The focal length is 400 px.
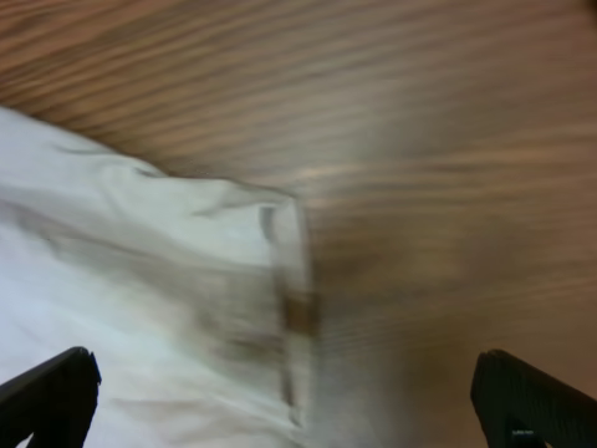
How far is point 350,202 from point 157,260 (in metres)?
0.120

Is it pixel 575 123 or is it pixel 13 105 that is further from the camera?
pixel 13 105

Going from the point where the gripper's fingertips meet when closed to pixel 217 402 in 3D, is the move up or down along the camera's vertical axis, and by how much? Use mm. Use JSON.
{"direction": "down", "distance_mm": 75}

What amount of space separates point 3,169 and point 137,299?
0.394 ft

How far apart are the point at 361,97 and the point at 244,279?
12.5cm

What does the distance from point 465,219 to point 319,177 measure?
0.085m

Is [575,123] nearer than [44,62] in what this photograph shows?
Yes

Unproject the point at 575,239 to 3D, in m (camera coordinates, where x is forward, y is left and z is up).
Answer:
(0.224, -0.151, -0.009)

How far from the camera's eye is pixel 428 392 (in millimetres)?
235

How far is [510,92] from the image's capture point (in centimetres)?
22.2

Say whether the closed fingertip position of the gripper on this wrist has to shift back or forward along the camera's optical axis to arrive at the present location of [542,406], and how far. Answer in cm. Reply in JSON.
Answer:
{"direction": "back", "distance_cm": 2.2}

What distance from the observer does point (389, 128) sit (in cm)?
22.8

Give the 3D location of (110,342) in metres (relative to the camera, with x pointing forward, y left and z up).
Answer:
(0.241, 0.115, -0.072)

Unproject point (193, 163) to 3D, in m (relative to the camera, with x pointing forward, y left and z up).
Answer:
(0.238, 0.062, 0.036)

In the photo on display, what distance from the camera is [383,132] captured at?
8.99 inches

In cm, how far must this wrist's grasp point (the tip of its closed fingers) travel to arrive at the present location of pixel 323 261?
14.2

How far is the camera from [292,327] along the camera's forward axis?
0.785 feet

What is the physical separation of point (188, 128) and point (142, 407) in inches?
6.87

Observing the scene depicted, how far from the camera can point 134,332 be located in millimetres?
242

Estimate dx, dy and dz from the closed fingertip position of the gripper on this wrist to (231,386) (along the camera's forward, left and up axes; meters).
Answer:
(0.149, 0.037, -0.064)

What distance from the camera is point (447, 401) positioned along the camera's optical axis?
0.770 feet

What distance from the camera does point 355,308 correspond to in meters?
0.236

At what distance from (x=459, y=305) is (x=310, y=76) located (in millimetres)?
155

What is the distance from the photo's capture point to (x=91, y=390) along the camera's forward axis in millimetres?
91
